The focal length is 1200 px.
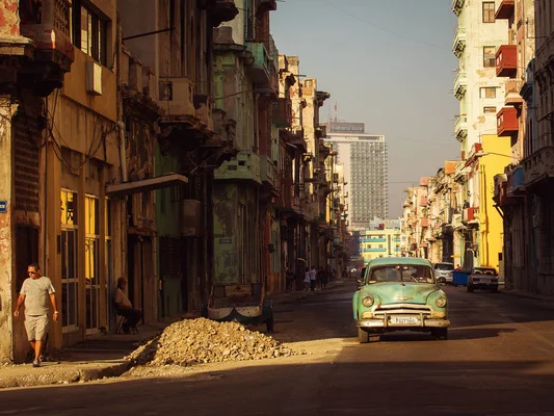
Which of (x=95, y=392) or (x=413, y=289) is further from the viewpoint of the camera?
(x=413, y=289)

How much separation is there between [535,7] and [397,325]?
42.8 meters

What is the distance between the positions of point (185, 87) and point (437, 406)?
75.4ft

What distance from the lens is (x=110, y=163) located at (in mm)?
28439

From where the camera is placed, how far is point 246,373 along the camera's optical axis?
59.2ft

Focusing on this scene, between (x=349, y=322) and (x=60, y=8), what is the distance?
14.3 m

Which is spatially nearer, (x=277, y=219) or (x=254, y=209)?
(x=254, y=209)

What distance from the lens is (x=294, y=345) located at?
24344 millimetres

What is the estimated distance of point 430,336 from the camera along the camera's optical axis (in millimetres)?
25749

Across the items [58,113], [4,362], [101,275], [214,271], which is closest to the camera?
[4,362]

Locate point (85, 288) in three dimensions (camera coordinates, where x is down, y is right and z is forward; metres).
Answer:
(1.75, -4.15, 26.11)

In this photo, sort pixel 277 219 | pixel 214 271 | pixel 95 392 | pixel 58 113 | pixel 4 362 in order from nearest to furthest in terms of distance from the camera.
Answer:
pixel 95 392 < pixel 4 362 < pixel 58 113 < pixel 214 271 < pixel 277 219

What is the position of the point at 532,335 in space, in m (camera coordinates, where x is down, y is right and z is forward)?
(2.70, 5.41, 25.45)

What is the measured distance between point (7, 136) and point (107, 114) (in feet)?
25.6

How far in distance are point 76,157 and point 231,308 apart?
5.30 metres

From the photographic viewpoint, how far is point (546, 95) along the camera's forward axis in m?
60.8

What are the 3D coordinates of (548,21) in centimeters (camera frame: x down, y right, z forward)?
(-918, 1335, 5918)

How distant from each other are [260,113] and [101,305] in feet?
118

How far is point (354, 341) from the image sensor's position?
81.9 feet

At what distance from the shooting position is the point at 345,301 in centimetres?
5340

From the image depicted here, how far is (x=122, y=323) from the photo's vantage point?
93.4 feet

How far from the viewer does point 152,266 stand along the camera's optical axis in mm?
33564

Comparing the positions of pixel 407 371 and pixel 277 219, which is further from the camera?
pixel 277 219
